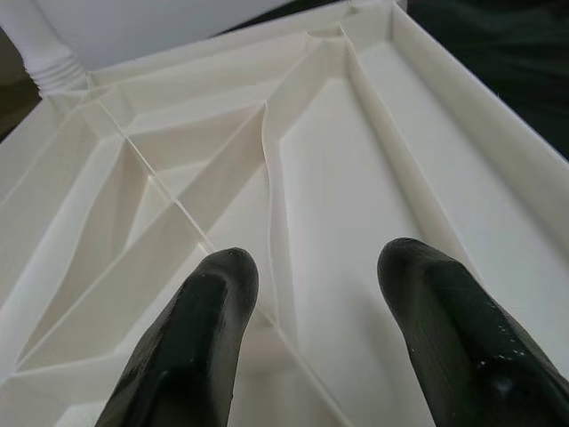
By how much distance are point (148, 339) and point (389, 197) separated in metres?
0.127

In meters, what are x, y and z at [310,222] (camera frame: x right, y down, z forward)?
(0.010, 0.004, 0.167)

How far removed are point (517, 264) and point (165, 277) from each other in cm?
14.0

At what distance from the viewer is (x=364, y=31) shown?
25.9 centimetres

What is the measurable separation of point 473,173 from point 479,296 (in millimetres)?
109

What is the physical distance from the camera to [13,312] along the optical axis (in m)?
0.157

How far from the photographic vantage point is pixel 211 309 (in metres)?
0.067

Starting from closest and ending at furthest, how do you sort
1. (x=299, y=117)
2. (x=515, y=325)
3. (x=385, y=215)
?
(x=515, y=325) < (x=385, y=215) < (x=299, y=117)

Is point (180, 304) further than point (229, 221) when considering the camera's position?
No

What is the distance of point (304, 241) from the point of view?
15.9 centimetres

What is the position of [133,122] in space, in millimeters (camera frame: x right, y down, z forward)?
(-124, -74, 284)

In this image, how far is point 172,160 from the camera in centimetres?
21.8

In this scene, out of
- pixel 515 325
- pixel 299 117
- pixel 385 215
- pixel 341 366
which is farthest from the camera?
pixel 299 117

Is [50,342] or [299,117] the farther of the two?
[299,117]

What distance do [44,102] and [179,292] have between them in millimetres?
278

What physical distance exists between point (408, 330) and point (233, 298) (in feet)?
0.140

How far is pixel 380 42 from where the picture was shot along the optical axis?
0.876 ft

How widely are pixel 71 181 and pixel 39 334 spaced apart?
137 mm

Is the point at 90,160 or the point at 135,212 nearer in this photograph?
the point at 135,212

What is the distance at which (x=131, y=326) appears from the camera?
145mm

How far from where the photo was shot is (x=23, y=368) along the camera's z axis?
0.120 m

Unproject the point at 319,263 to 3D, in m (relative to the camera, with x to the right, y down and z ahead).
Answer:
(0.013, 0.020, 0.148)

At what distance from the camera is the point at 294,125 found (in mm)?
223
